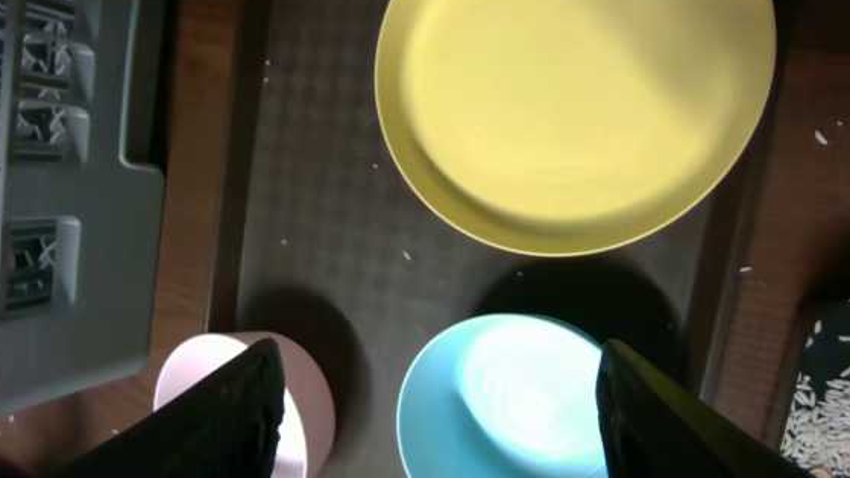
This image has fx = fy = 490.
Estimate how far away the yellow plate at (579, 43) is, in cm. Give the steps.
Physical size ≈ 18.3 cm
Edge pixels: (377, 93), (767, 93)
Apparent size = 767 - 377 = 390 px
Depth = focal length · physical size / apparent size = 490 · 18.3 / 390 = 23.0 cm
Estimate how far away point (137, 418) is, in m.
0.386
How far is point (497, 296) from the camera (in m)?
0.267
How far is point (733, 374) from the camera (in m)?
0.225
